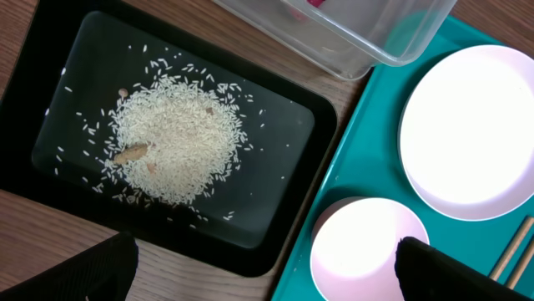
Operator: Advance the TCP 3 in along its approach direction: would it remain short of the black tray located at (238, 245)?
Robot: yes
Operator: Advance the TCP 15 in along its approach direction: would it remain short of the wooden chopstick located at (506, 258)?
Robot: no
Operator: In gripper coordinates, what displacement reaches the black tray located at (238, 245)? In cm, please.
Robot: left: 3.1 cm; down: 14.8 cm; forward: 14.8 cm
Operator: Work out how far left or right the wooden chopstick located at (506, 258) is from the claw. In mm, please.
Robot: right: 289 mm
